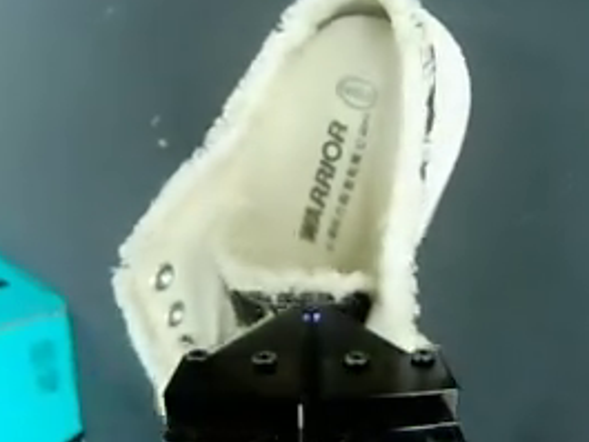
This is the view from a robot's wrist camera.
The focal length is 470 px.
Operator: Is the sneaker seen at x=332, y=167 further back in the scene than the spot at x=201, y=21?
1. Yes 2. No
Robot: 2
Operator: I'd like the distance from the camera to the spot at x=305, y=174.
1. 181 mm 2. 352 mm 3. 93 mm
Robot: 1
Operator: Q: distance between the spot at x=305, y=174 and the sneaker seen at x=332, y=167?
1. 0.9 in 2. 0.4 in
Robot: 2
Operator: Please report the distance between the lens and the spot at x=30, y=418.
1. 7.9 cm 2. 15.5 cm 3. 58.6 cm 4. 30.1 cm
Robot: 4
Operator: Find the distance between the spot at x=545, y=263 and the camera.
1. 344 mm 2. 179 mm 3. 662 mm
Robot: 2
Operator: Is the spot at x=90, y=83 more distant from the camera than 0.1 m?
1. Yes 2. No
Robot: 1
